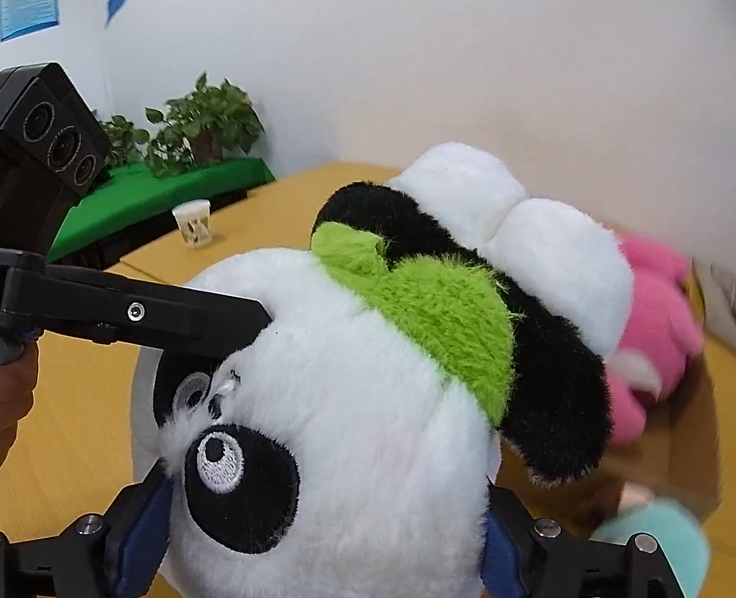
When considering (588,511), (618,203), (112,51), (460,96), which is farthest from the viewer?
(112,51)

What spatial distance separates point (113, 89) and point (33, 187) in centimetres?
239.8

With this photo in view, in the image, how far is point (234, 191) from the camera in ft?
4.22

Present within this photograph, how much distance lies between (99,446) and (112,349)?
15.9 cm

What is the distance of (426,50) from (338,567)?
3.552ft

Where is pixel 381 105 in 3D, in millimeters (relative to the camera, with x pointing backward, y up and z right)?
(-1009, 567, 55)

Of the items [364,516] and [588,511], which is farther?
[588,511]

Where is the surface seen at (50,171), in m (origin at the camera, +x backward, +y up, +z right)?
(-0.119, 0.064, -0.137)

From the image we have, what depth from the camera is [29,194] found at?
0.11 m

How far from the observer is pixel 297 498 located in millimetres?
82

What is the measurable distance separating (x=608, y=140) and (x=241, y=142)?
114.2 cm

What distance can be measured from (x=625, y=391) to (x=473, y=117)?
0.83m

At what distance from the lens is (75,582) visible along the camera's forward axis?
39mm

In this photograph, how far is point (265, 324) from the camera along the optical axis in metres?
0.09

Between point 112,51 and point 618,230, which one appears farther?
point 112,51

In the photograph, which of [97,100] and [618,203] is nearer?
[618,203]

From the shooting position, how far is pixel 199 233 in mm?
614

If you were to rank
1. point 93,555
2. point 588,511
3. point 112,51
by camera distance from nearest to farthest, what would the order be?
1. point 93,555
2. point 588,511
3. point 112,51

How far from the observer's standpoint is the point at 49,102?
0.10 meters

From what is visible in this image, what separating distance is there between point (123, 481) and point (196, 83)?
1412 millimetres

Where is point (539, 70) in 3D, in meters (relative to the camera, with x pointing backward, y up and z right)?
(-0.732, 0.559, 0.431)

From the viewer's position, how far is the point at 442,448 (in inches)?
3.38

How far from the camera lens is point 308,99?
112.2 centimetres
